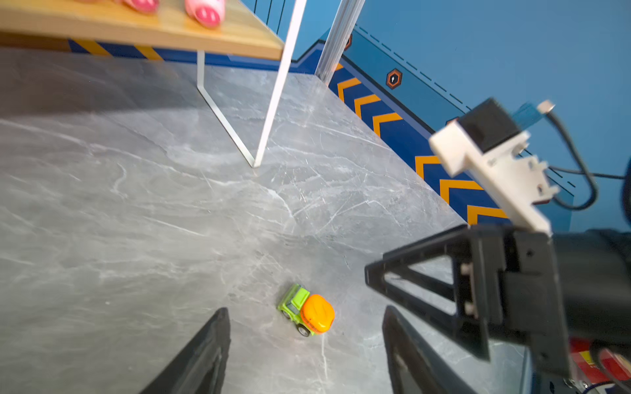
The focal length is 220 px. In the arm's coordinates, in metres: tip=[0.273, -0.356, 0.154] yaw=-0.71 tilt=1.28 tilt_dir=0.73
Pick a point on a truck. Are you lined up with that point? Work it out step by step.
Truck: at (307, 311)
Where the gripper would land if it went straight down: (243, 373)
Offset right in the image ≈ 0.044 m
Offset up in the image ≈ 0.041 m
Image right, in the arm's axes = (cos(yaw), sin(yaw)) = (cos(-0.71), sin(-0.71)) = (0.758, -0.652)
Image up, in the arm's axes = (-sin(yaw), cos(yaw)) = (0.652, 0.758)
Move = offset right × image right + offset up × image up = 0.044 × (0.758, -0.652) + 0.041 × (0.652, 0.758) = (0.060, 0.002) m
Goal = tip + move = (0.273, -0.356) + (0.060, 0.002) = (0.333, -0.354) m
Distance to move = √(0.060² + 0.002²) = 0.060 m
Lined up (within 0.02 m)? 0.060 ≥ 0.02, so no
